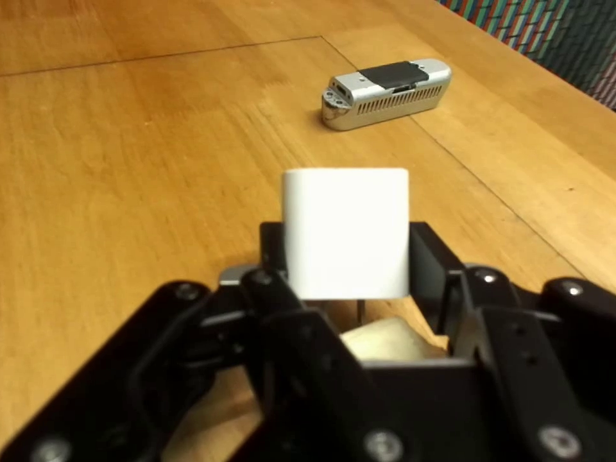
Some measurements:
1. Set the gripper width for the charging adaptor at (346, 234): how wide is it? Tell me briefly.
The breadth of the charging adaptor at (346, 234) is about 4.0 cm.
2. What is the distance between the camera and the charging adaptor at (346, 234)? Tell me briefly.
The depth of the charging adaptor at (346, 234) is 15.0 cm.
